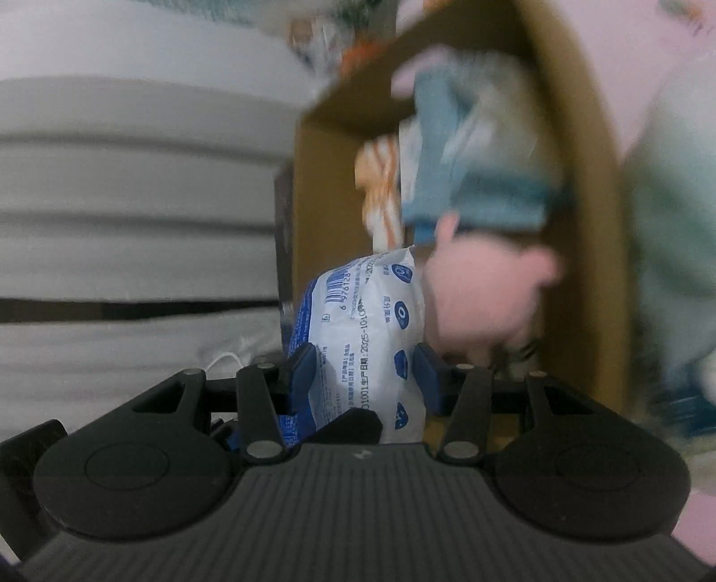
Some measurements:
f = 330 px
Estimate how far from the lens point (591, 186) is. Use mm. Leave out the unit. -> 132
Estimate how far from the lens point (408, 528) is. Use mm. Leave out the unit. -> 38
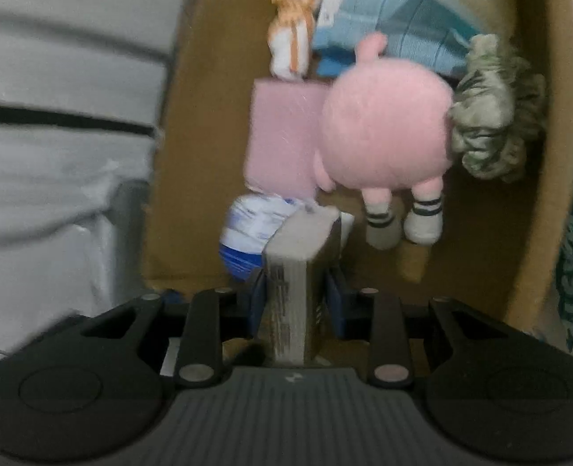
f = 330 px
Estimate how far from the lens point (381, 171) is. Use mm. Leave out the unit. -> 208
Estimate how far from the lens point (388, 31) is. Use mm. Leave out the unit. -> 212
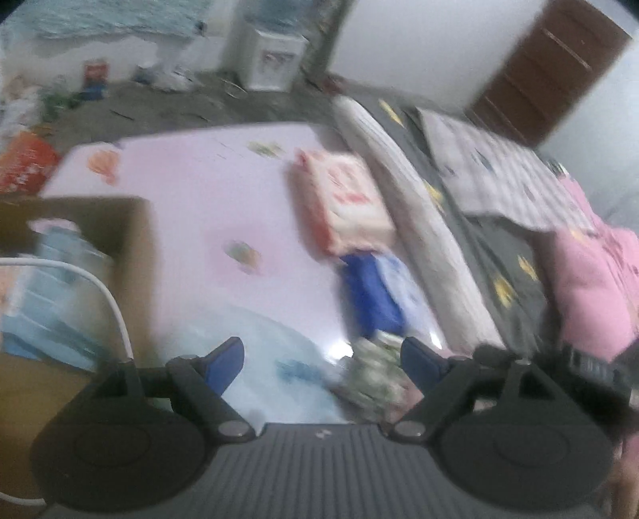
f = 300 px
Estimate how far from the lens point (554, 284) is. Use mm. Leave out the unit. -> 556
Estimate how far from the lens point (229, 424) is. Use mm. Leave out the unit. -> 62
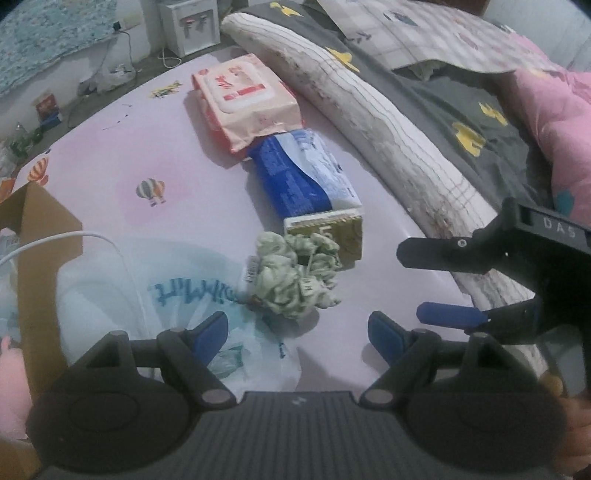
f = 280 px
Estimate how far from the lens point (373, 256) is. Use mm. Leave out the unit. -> 290
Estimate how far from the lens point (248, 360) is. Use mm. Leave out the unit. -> 195
